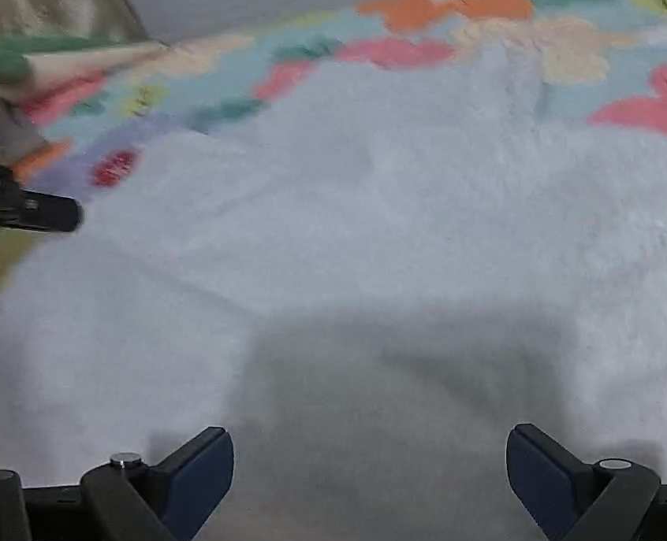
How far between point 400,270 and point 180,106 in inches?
12.58

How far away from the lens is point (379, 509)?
16.6 cm

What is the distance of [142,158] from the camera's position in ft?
1.393

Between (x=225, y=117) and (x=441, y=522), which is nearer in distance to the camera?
(x=441, y=522)

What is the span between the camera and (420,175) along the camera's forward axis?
0.983 feet

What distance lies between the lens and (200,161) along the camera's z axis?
39.4cm

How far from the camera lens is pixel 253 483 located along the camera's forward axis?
0.603 ft

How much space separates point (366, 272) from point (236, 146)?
18.4cm

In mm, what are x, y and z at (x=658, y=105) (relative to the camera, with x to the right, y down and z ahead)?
(191, -102, 301)

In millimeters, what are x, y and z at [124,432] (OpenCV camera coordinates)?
(-87, 66, 226)

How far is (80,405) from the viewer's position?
24.8cm

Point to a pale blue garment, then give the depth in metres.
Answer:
[412, 246], 0.258 metres

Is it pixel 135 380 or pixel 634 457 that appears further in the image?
pixel 135 380

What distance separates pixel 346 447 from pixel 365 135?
0.214 metres

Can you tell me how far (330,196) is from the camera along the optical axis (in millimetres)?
306

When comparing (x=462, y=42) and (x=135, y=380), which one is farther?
(x=462, y=42)

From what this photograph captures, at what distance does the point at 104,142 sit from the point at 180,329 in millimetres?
286

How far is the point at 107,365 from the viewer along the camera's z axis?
261 millimetres
